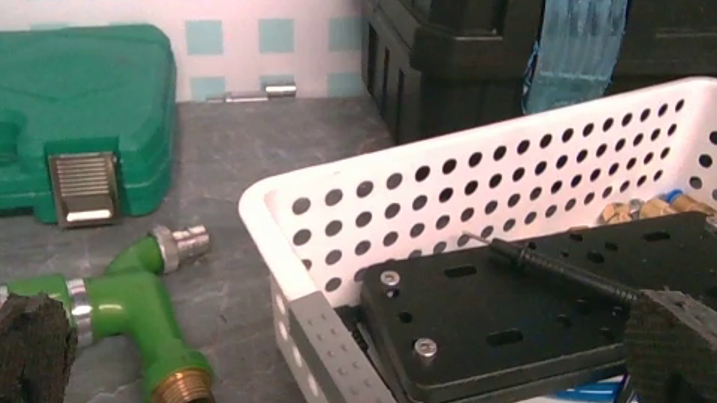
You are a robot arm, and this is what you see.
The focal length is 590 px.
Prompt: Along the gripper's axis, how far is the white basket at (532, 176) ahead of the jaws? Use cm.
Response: Approximately 19.9cm.

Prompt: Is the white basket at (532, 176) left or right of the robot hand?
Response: Right.

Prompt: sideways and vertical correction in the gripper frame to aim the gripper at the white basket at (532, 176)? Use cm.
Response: Right: 9.3cm; down: 7.5cm.

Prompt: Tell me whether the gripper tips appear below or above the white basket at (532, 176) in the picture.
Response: Below.

